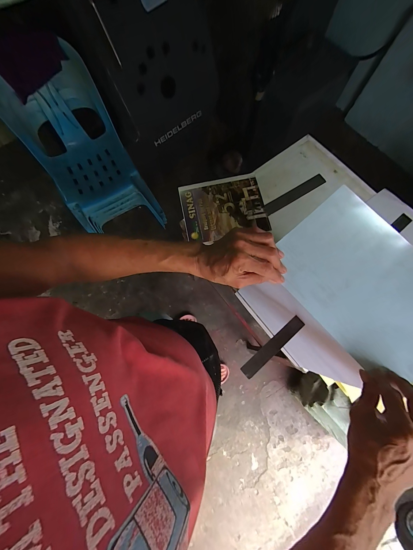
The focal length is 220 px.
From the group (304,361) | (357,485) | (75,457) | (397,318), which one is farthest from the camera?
(304,361)

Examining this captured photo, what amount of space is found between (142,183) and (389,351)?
118.0 cm

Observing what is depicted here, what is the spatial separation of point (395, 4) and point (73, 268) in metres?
2.195

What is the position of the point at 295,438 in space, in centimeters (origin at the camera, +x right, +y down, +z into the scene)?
(51.7, 95.0, 130.5)

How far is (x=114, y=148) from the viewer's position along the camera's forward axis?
1.150 metres

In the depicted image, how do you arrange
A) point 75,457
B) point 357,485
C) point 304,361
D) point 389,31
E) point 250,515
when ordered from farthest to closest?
point 389,31, point 250,515, point 304,361, point 357,485, point 75,457

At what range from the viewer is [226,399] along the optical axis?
4.415 ft

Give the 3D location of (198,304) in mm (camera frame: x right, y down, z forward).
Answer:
(-54, 192, 1487)

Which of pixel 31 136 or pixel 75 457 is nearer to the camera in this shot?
pixel 75 457

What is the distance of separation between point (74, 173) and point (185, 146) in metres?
0.864

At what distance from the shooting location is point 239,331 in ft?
4.667

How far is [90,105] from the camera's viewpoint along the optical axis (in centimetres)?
107.9

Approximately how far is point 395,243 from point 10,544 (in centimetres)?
52.2

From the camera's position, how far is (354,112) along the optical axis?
1806 mm

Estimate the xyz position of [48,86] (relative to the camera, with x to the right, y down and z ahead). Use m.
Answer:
(-0.651, -0.777, 0.927)

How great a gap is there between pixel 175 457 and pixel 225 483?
4.634ft

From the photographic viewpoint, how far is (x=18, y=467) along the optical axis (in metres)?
0.124

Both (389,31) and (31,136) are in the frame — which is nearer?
(31,136)

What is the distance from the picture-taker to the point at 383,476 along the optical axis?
0.253m

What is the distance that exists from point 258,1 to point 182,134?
30.67 inches

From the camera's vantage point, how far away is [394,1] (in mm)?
1260

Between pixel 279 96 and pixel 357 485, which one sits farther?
pixel 279 96

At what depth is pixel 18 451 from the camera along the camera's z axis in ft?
0.417
